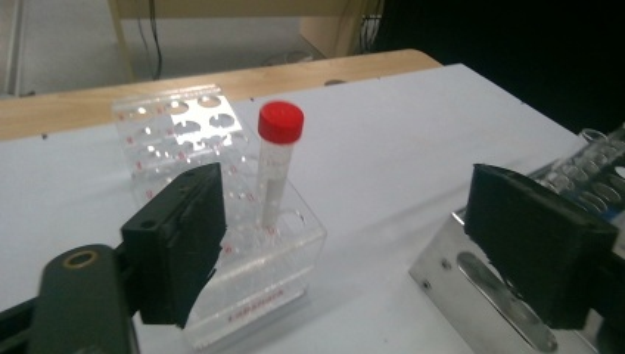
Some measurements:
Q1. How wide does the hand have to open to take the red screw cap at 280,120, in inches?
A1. 0.8 inches.

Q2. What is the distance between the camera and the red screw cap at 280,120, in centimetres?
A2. 14.3 centimetres.

